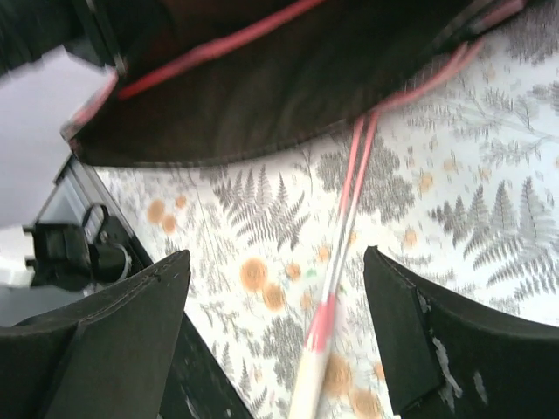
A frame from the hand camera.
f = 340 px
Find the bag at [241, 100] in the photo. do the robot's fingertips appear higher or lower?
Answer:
lower
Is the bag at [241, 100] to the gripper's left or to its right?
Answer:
left
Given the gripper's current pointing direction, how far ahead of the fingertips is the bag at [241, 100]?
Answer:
about 28.3 cm
